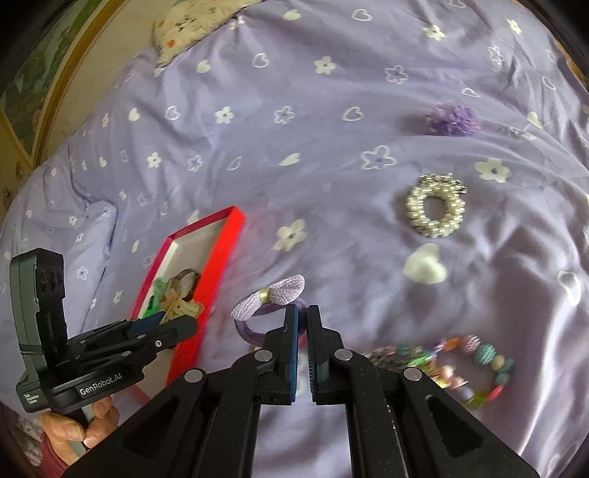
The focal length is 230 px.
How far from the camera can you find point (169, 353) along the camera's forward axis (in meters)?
0.23

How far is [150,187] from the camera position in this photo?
20.29 inches

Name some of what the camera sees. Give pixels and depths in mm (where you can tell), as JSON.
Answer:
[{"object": "box", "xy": [217, 264], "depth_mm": 262}, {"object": "pearl bracelet", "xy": [434, 209]}, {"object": "pillow", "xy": [191, 25]}, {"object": "purple flower scrunchie", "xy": [452, 120], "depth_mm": 201}, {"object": "purple bow hair tie", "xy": [268, 295]}]

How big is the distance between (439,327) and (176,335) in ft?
0.62

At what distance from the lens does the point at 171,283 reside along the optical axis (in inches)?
11.56

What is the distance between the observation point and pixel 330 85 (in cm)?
35.3

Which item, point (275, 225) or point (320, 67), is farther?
point (320, 67)

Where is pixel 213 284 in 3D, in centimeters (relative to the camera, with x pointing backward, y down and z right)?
(-25.3, 3.8, -10.1)

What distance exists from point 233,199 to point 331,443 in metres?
0.36

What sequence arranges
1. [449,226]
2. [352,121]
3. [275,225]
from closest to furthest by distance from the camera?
[449,226]
[275,225]
[352,121]

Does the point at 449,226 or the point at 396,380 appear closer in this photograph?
the point at 396,380

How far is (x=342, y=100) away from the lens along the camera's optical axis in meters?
0.35

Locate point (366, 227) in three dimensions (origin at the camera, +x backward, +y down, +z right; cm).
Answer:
(-20.4, -2.3, 6.3)

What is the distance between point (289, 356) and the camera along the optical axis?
7.8 cm

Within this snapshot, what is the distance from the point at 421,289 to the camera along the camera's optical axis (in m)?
0.15

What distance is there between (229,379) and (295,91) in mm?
484

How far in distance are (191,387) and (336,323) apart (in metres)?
0.13

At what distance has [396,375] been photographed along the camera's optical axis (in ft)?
0.21
